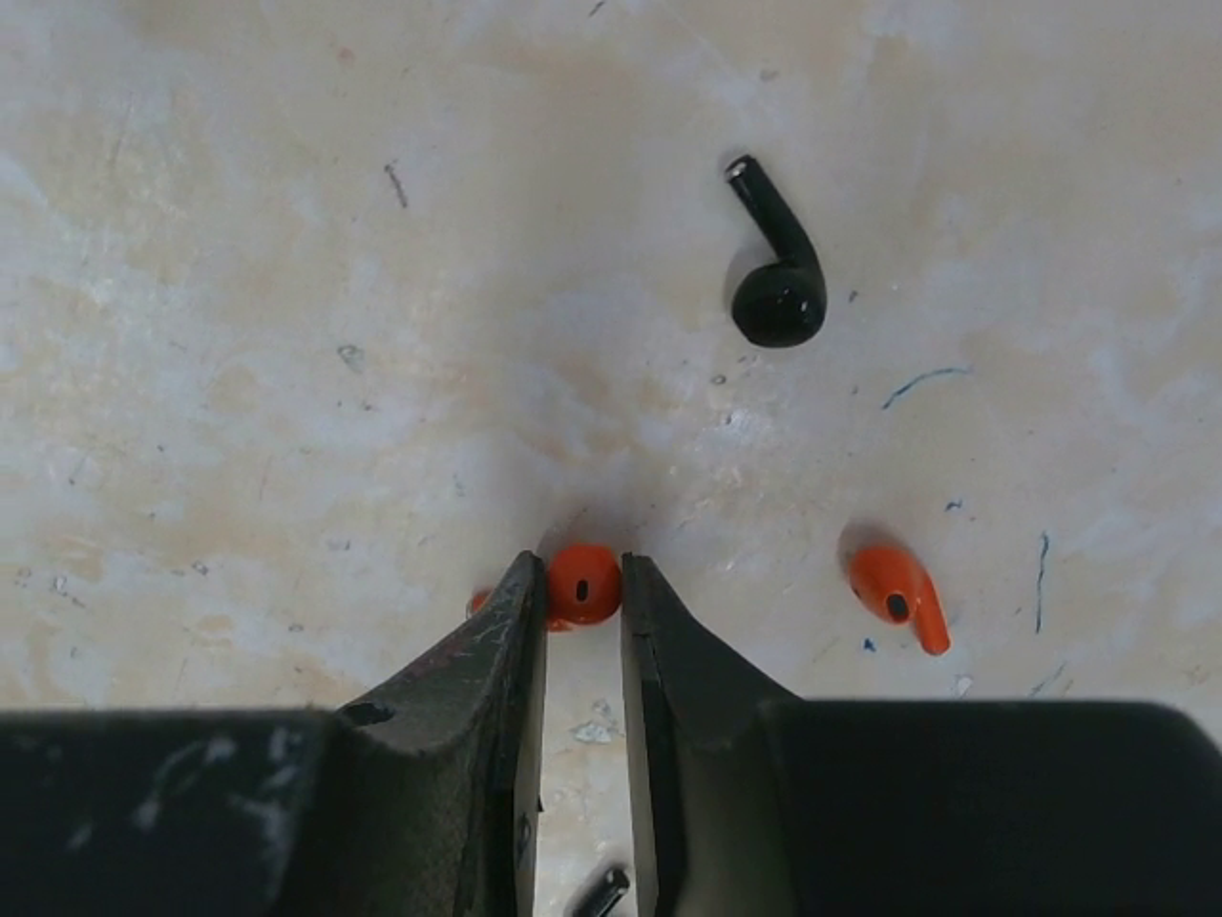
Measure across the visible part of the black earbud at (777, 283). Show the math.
Real size ≈ 2.7 cm
Edges: (774, 186), (780, 347)
Size in the image = √((780 − 774)² + (347 − 186)²) = 161 px
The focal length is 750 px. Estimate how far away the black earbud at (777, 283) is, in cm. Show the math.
Distance = focal length × real size ÷ size in the image = 750 × 2.7 ÷ 161 = 12.6 cm
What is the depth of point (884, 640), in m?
0.163
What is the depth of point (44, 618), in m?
0.151
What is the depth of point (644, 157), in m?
0.128
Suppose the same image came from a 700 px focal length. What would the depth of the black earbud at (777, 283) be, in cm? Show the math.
Distance = focal length × real size ÷ size in the image = 700 × 2.7 ÷ 161 = 11.7 cm
